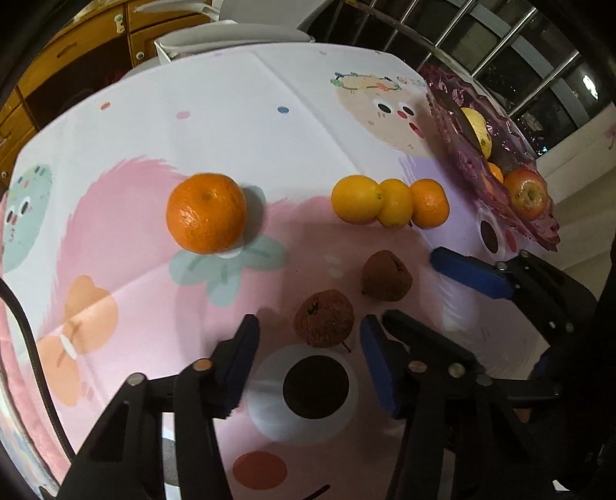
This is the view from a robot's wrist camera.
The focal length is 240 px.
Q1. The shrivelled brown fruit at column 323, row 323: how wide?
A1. 3.1 centimetres

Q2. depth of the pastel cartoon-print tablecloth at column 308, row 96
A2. 19.8 centimetres

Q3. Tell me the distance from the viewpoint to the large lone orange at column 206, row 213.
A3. 10.5 centimetres

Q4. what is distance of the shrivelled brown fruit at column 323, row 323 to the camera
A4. 11.8 centimetres

